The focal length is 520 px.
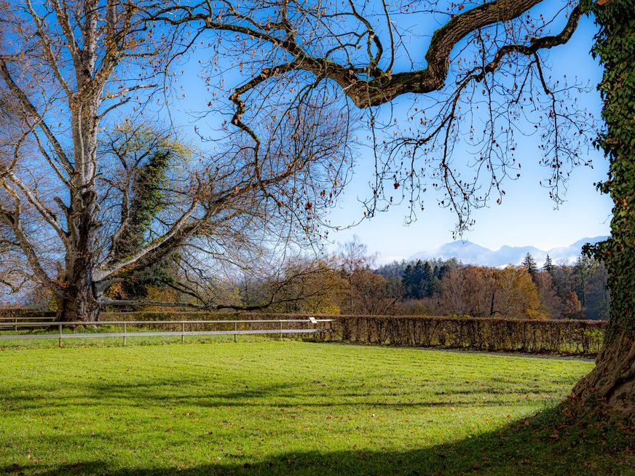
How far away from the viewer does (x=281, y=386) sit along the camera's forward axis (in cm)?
984

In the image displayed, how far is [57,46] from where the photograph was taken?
8.99 m

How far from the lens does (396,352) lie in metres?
17.1

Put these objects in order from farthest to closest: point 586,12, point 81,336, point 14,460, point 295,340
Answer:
point 295,340 → point 81,336 → point 586,12 → point 14,460

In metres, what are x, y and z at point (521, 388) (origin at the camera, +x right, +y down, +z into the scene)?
(3.86, 2.84, 9.69)

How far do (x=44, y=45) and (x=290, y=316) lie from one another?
15697 mm

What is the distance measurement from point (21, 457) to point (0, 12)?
16.3m

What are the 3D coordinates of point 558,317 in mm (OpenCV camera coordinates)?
(26859, 8872, 56942)

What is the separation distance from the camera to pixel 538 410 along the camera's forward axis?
6.51 m

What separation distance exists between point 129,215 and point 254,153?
61.7 ft

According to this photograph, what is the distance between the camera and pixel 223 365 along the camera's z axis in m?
12.8

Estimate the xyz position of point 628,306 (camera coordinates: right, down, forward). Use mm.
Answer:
(3622, 792, 5937)

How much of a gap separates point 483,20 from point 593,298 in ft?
200

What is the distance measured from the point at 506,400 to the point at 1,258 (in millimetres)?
17653

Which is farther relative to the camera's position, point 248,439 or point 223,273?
point 223,273

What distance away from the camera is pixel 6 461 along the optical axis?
5.31 metres

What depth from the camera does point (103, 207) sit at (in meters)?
25.2

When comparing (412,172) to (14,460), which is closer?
(14,460)

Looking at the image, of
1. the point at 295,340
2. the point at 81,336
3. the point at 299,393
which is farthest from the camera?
the point at 295,340

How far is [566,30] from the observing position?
7.51m

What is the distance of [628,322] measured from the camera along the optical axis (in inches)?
234

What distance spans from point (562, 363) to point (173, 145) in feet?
63.2

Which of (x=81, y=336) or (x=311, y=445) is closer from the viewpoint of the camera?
(x=311, y=445)
